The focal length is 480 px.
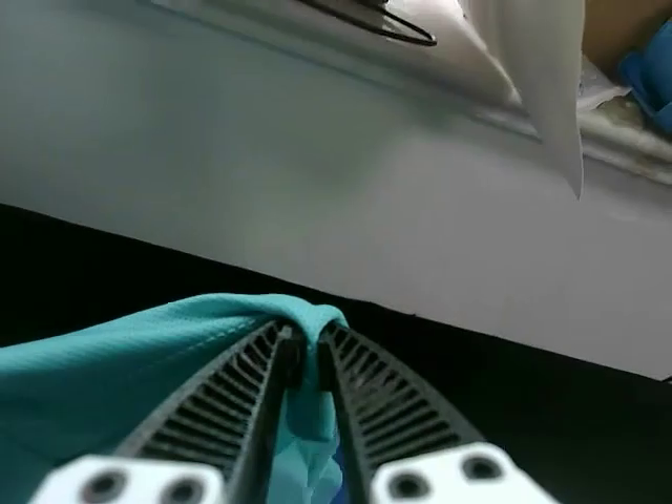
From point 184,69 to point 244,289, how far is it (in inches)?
8.53

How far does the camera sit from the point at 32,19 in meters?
0.311

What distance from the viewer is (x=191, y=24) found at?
0.301 meters

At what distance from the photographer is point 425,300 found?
49.0 cm

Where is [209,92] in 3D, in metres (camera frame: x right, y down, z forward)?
(-0.085, -0.107, 0.338)

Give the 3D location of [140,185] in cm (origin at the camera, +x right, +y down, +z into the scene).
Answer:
(-16.4, -5.1, 41.3)

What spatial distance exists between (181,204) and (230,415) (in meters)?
0.357

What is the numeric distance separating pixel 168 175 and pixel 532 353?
414 millimetres

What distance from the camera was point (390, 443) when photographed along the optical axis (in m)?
0.085

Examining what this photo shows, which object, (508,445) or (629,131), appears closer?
(629,131)

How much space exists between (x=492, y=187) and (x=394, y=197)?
7.8 cm

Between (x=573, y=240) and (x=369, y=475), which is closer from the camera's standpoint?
(x=369, y=475)

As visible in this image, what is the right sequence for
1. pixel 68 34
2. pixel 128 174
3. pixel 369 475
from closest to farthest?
1. pixel 369 475
2. pixel 68 34
3. pixel 128 174

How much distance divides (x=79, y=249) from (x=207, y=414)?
0.417m

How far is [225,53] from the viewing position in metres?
0.313

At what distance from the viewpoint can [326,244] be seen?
446mm

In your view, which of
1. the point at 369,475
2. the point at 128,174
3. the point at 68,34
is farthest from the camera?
the point at 128,174

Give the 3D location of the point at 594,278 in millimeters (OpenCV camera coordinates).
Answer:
(244, 31, 442)

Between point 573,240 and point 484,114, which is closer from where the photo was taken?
point 484,114

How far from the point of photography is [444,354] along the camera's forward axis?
0.489m

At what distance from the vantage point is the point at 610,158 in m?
0.341

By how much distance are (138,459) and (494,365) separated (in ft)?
1.547

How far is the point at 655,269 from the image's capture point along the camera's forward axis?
42.3cm
